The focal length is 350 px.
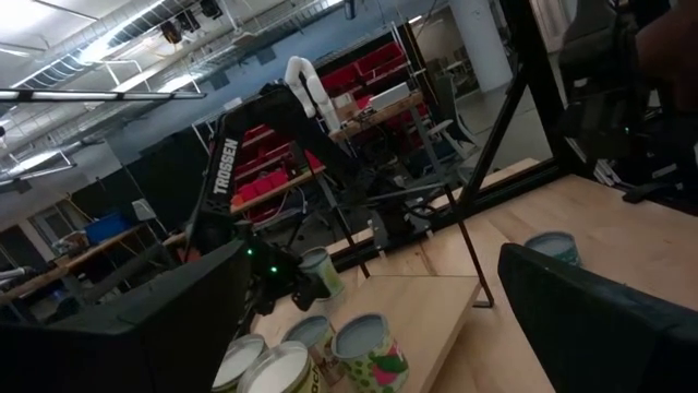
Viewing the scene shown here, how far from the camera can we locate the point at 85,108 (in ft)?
15.05

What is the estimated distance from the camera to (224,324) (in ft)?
0.28

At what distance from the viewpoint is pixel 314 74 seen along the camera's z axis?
2715mm

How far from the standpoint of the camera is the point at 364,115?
2.94m

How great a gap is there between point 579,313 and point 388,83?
3.64 meters

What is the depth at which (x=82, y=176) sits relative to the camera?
4707 mm

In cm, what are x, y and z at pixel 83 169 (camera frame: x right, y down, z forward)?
(-361.6, -40.9, 471.7)

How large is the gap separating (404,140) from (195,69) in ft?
10.77

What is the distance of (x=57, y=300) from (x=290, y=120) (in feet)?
13.13

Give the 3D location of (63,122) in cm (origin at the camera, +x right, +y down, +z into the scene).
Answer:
(-372.9, -100.2, 453.0)

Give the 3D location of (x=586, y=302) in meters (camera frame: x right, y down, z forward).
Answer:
(0.051, 0.022, 0.076)

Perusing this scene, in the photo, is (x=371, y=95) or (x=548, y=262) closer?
(x=548, y=262)

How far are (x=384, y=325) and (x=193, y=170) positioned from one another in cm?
467.8

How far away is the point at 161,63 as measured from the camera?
182.25 inches

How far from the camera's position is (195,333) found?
7.3 centimetres

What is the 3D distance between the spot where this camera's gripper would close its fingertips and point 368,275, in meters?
0.56

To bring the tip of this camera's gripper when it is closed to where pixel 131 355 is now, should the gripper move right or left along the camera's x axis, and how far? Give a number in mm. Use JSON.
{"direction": "left", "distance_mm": 44}

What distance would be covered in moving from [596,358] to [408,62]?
3.69m

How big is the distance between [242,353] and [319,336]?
8.5 centimetres

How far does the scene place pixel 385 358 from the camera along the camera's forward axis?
35.4 cm

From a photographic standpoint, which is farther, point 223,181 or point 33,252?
point 33,252

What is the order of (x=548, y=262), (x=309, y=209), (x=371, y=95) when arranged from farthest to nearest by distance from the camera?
(x=309, y=209) → (x=371, y=95) → (x=548, y=262)

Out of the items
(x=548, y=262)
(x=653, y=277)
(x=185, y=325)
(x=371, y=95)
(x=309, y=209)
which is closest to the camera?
(x=185, y=325)

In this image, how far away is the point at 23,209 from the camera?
449.0 centimetres

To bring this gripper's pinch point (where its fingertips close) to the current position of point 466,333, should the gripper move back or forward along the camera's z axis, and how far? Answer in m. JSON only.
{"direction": "forward", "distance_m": 0.340}

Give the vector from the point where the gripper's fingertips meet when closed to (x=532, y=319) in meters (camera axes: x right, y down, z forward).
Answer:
(0.038, 0.012, -0.017)

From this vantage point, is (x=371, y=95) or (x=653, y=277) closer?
(x=653, y=277)
